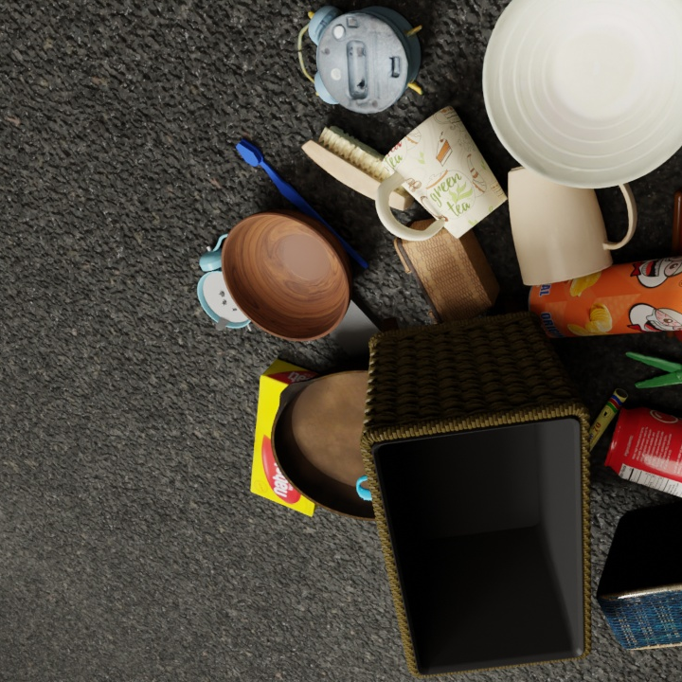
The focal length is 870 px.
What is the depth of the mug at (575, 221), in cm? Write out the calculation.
Opposite edges: (510, 227), (636, 227)
Physical span across the view ≈ 11.1 cm
Span in pixels = 636 - 510 = 126 px
Depth = focal length * physical span / span in pixels = 870 * 11.1 / 126 = 76.6 cm
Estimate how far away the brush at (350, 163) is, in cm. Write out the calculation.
Opposite edges: (307, 141), (413, 203)
Physical span across the view ≈ 11.9 cm
Span in pixels = sqrt((413 - 307)^2 + (203 - 141)^2) = 123 px
Depth = focal length * physical span / span in pixels = 870 * 11.9 / 123 = 84.2 cm
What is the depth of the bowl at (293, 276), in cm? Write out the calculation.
Opposite edges: (288, 212), (288, 340)
Physical span across the view ≈ 13.7 cm
Span in pixels = 340 - 212 = 128 px
Depth = focal length * physical span / span in pixels = 870 * 13.7 / 128 = 93.1 cm
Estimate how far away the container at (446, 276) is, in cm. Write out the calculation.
Opposite edges: (433, 236), (475, 317)
Physical span across the view ≈ 9.0 cm
Span in pixels = sqrt((475 - 433)^2 + (317 - 236)^2) = 91 px
Depth = focal length * physical span / span in pixels = 870 * 9.0 / 91 = 86.0 cm
